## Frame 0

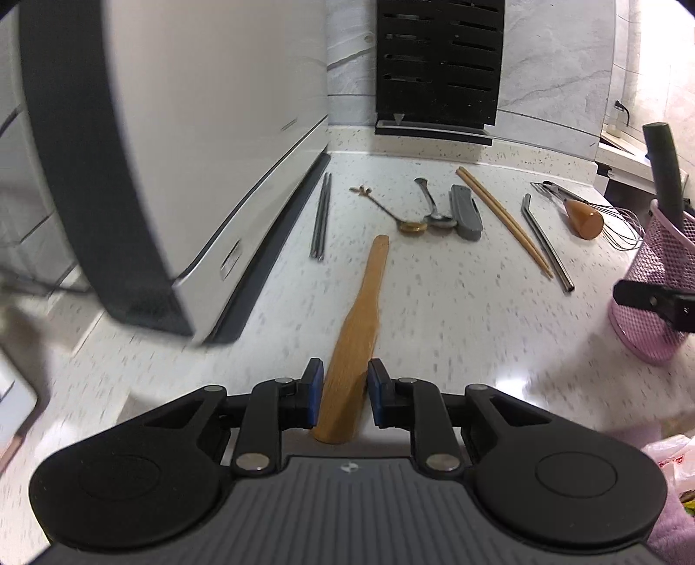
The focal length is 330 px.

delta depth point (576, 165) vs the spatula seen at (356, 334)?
201 mm
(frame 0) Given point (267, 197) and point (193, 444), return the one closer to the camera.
point (193, 444)
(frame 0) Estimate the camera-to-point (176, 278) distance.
134 mm
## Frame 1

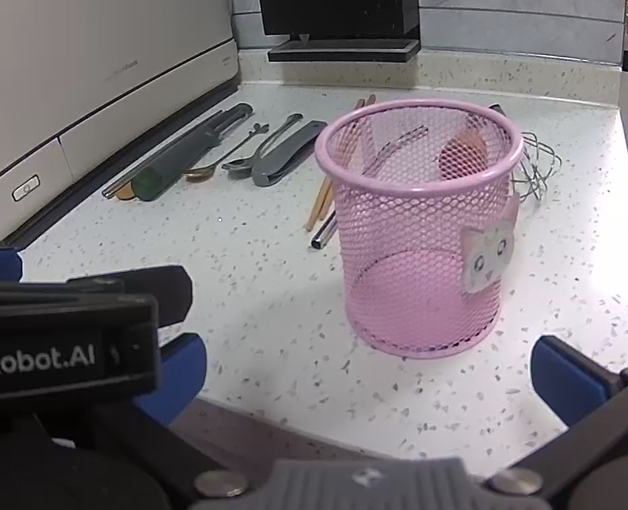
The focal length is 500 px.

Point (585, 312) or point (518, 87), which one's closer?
point (585, 312)
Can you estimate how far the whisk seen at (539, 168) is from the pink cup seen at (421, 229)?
214 mm
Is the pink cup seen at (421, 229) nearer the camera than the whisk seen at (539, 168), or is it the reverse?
the pink cup
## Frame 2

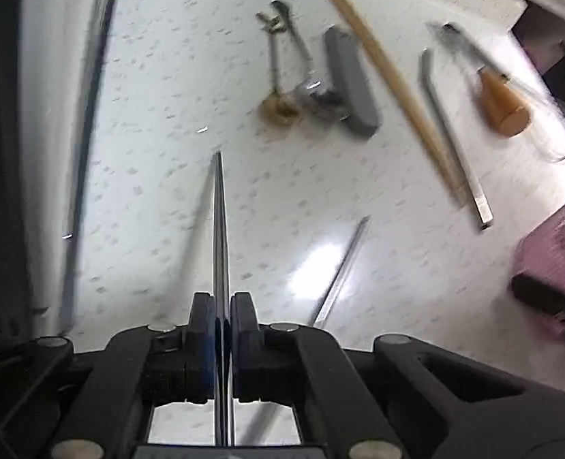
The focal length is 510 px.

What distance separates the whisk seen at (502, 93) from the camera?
369 mm
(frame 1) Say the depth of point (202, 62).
519 mm
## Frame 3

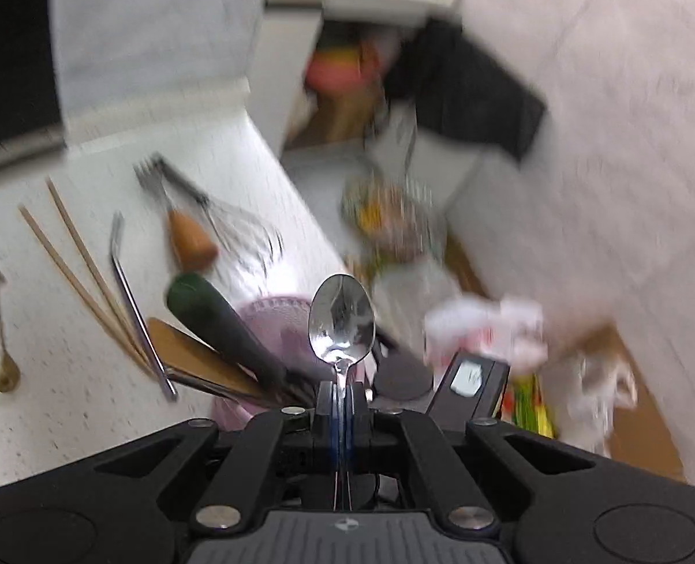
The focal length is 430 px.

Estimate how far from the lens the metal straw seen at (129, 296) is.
319 mm
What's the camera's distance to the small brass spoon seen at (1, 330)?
266 mm
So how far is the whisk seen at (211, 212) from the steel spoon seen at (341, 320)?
282 mm
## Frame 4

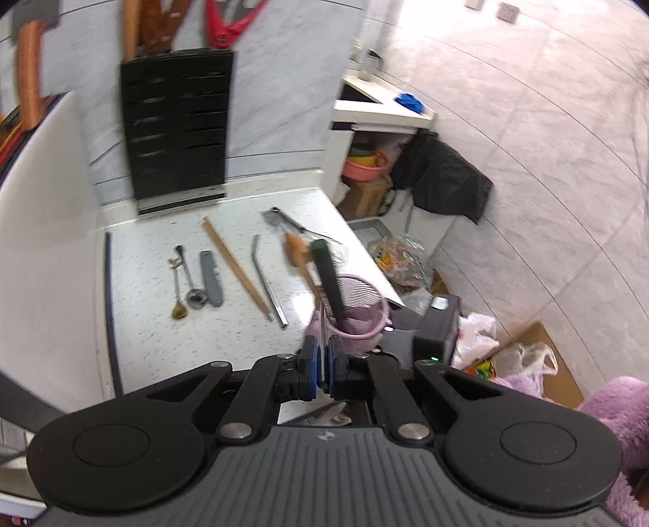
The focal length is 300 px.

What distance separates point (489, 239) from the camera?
1159 mm
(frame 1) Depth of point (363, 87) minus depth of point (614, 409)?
452 mm
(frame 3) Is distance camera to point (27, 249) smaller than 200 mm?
no
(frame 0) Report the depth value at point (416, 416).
79 mm
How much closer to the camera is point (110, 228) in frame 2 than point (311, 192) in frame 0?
126 mm
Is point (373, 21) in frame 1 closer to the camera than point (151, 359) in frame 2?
no
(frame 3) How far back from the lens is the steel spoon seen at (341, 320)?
147 mm
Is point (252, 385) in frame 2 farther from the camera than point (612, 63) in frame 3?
no
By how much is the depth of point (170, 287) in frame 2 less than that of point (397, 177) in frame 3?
1219 mm
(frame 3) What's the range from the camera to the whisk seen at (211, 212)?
388 mm
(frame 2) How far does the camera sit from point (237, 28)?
321 mm
